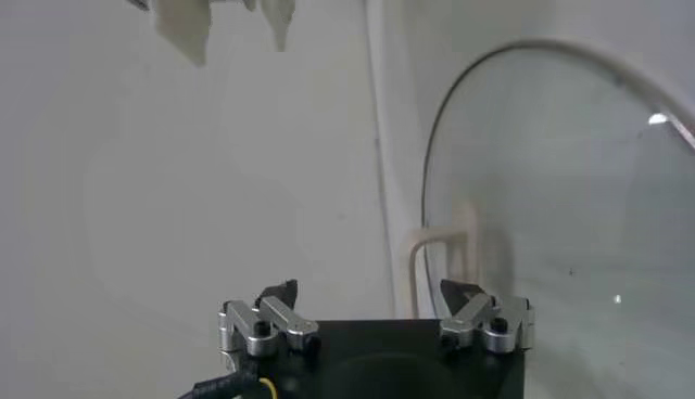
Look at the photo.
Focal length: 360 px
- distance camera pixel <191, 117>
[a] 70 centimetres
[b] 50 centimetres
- b
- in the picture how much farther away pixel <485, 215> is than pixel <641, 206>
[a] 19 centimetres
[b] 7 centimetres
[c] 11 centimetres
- c
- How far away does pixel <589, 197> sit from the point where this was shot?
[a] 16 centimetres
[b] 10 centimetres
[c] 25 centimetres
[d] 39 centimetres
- a
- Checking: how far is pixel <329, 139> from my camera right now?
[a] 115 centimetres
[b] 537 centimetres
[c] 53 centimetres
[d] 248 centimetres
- c
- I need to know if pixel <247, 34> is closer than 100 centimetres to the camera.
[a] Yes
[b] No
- a
